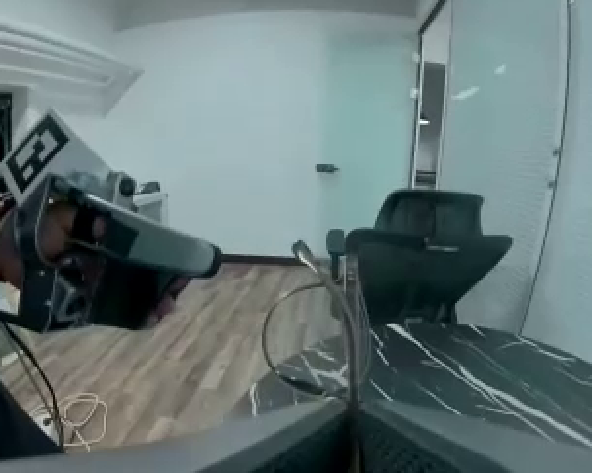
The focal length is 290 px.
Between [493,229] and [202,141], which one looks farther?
[202,141]

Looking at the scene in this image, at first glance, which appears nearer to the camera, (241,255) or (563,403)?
(563,403)

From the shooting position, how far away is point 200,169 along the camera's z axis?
286.6 centimetres

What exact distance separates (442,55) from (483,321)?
250.8 centimetres

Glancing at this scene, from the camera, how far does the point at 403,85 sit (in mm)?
2490

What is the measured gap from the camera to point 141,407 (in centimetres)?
121.4

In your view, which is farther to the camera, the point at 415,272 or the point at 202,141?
the point at 202,141

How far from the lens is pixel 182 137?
2.834 metres

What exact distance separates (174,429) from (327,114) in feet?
8.542

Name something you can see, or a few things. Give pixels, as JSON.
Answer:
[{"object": "glasses", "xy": [350, 393]}]

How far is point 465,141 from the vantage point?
4.339 feet

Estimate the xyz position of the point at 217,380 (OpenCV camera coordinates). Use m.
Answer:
(-0.421, 0.731, 1.430)

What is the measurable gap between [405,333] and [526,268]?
54.3 cm

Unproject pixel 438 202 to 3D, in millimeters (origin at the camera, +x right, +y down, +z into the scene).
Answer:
(386, -98, 741)

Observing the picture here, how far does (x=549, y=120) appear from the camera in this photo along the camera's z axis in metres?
0.670

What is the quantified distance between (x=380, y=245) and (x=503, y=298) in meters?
0.569

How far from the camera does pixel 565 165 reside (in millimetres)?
615

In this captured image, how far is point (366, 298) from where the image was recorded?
1016mm
